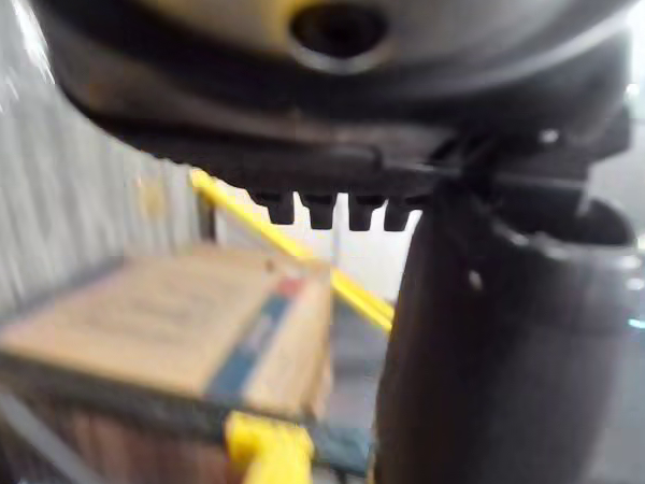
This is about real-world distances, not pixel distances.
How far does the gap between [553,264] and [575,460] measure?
36 millimetres

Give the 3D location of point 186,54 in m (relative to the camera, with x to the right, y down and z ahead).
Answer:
(-0.018, -0.025, 0.047)

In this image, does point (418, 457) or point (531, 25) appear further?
point (418, 457)

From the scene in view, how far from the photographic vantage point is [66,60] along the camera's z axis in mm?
49

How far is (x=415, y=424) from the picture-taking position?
0.211ft

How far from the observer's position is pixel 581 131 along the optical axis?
0.047m

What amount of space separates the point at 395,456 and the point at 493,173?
0.208 feet

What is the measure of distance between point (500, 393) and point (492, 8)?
0.181 ft

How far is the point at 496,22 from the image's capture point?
0.039 m

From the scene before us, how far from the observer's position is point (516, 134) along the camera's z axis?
1.94 inches

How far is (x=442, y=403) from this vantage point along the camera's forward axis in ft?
0.192

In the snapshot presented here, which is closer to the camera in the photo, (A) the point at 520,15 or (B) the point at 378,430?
(A) the point at 520,15

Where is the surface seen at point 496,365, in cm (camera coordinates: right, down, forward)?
(2.9, 2.0, 5.1)

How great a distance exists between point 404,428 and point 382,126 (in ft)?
0.201

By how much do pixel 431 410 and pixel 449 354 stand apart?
13 mm

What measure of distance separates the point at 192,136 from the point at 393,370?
0.063 meters

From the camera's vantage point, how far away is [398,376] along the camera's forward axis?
0.229 ft

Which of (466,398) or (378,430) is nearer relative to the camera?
(466,398)

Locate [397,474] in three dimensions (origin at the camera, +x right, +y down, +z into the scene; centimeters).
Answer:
(1.7, 5.2, 6.9)

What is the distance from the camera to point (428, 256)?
5.9cm

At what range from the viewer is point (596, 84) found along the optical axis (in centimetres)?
4.3
